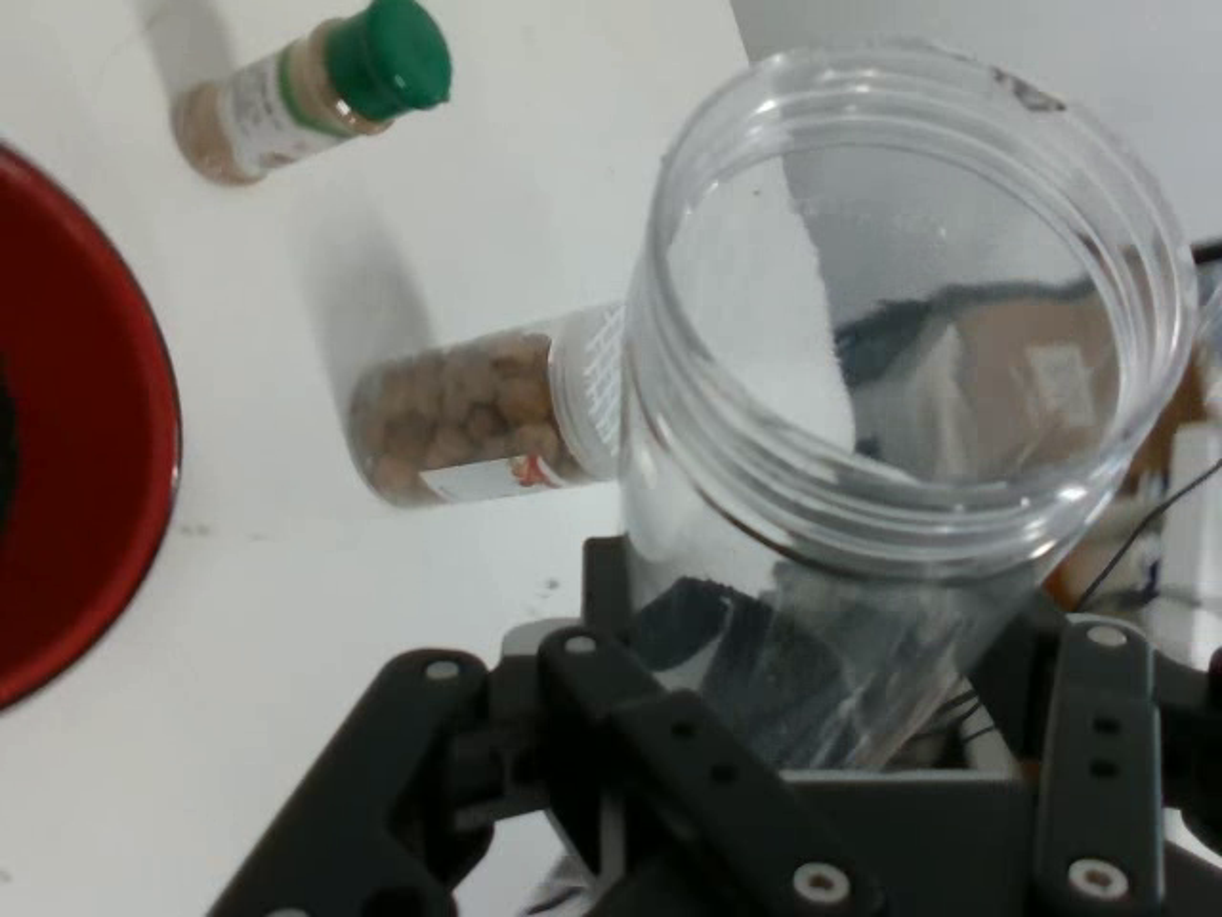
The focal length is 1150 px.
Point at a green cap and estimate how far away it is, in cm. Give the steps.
Location: (388, 56)
Opposite edges: (328, 73), (446, 42)
Size in pixels = √((446 − 328)² + (73 − 42)²) = 122 px
Actual size ≈ 4.0 cm
Depth = focal length × actual size ÷ size in pixels = 1150 × 4.0 ÷ 122 = 37.7 cm
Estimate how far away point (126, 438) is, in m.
0.326
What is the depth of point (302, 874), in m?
0.102
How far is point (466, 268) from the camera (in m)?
0.534
